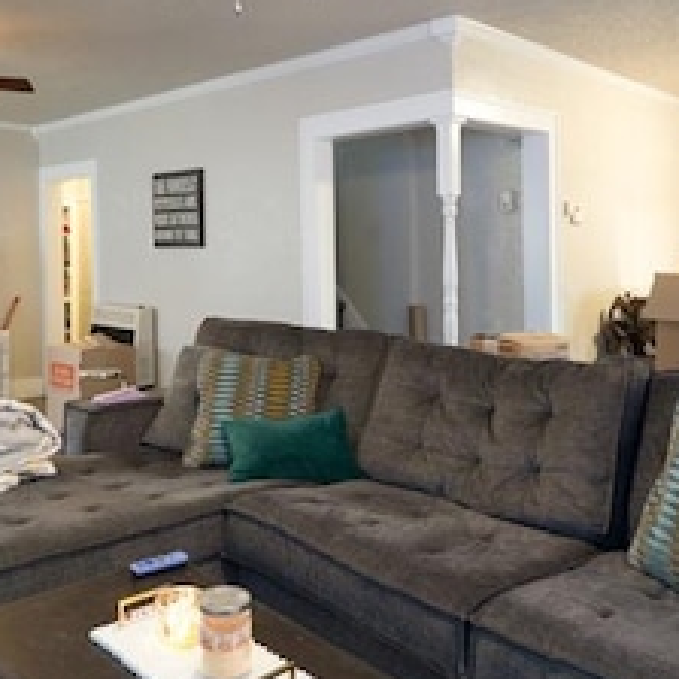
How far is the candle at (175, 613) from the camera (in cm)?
165.6
